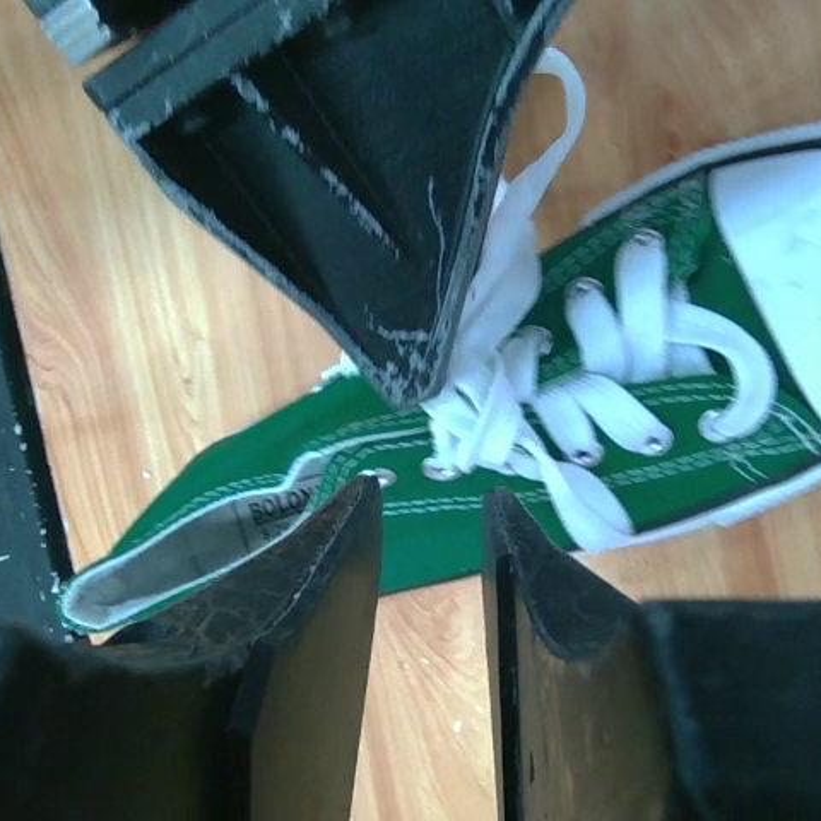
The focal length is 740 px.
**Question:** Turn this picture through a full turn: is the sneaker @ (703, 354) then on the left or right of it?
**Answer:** Right.

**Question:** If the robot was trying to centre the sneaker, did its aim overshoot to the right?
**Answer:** No.

